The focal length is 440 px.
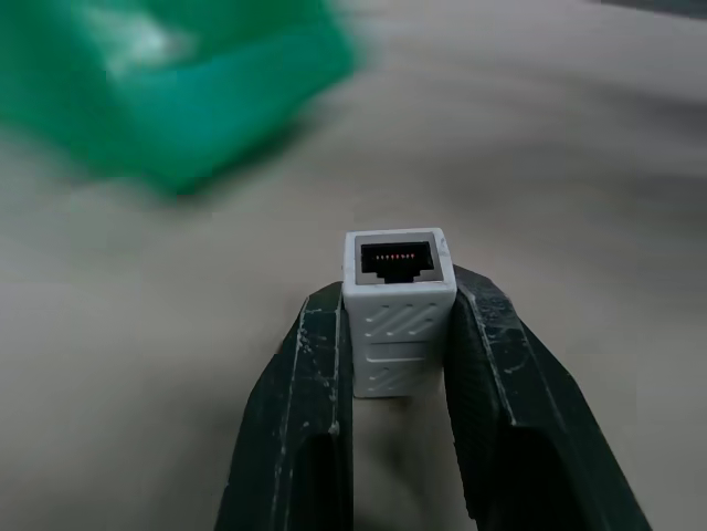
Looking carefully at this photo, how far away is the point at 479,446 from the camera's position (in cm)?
6.3

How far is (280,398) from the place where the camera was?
0.062 metres

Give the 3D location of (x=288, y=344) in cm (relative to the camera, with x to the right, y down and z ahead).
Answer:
(-1.0, 1.2, 6.9)

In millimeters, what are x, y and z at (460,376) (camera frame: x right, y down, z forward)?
(18, 18, 73)

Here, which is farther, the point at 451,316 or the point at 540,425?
the point at 451,316

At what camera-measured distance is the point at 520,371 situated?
2.46 inches

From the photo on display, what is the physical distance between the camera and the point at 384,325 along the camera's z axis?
0.269 ft

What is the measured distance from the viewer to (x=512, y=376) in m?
0.062

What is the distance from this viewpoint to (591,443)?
5.6 cm

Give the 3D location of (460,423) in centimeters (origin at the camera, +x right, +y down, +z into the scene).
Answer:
(1.8, 2.6, 7.1)

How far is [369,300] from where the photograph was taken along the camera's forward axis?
79mm

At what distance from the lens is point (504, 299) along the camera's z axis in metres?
0.076

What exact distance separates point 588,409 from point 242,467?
0.156 feet

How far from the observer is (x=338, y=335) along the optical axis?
70 mm

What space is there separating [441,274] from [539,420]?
0.032 m

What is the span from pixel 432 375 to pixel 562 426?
0.036 meters

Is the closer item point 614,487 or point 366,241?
point 614,487
